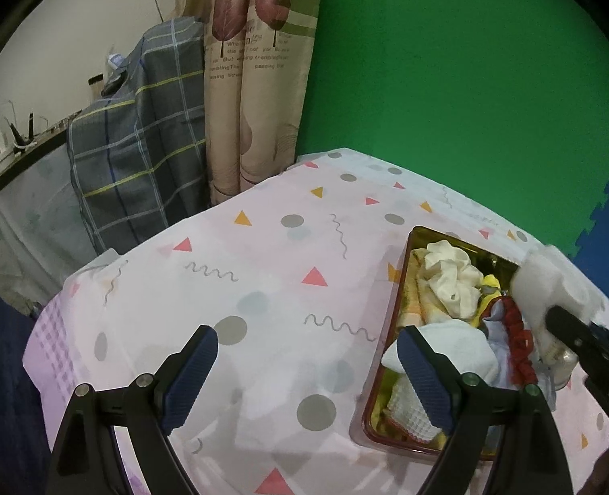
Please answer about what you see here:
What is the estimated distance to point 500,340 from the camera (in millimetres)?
147

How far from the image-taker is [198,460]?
4.83 inches

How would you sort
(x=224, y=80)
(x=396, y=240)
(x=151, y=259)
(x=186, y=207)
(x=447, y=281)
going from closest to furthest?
(x=447, y=281) → (x=151, y=259) → (x=396, y=240) → (x=224, y=80) → (x=186, y=207)

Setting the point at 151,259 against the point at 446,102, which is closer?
the point at 151,259

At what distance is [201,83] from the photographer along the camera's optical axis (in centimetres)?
56.3

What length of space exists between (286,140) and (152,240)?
418 millimetres

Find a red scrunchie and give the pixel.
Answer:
(518,341)

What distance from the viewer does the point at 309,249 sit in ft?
0.989

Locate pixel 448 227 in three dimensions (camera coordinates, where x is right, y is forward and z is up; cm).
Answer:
(23.6, 36.1, 3.5)

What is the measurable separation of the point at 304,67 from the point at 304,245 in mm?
443

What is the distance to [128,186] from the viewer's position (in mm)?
508

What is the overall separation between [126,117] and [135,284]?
0.487 metres

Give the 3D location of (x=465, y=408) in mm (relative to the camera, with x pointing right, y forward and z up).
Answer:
(50, 52, -49)

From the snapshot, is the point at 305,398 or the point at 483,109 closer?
the point at 305,398

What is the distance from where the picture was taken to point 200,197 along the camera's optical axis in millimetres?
728

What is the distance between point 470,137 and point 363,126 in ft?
0.839

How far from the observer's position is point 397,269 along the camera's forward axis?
28.3 centimetres

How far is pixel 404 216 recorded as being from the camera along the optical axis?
37.0 centimetres
